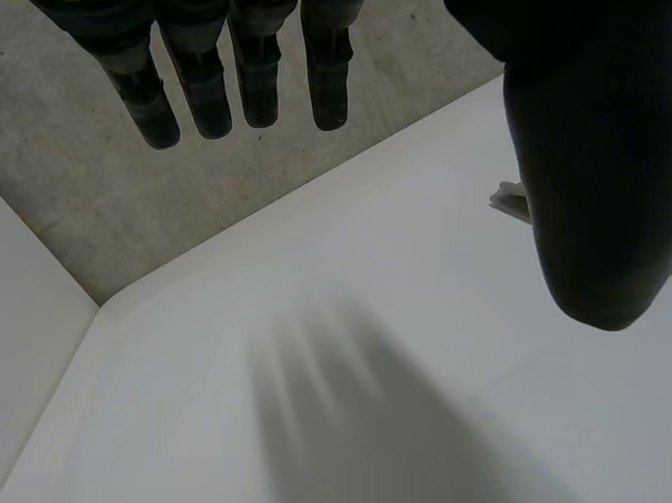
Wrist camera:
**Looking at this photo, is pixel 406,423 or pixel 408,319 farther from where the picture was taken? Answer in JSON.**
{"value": "pixel 408,319"}

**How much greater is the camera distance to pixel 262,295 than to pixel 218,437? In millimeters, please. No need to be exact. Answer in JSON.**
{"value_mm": 137}

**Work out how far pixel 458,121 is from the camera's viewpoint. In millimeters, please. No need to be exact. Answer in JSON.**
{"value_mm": 619}

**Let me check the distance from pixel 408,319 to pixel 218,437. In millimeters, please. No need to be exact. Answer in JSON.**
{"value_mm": 161}

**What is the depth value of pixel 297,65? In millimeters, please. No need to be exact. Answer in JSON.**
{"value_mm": 639}

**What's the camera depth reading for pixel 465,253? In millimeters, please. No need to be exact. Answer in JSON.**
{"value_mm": 355}

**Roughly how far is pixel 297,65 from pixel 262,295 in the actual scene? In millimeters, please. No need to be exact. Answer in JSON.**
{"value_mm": 395}

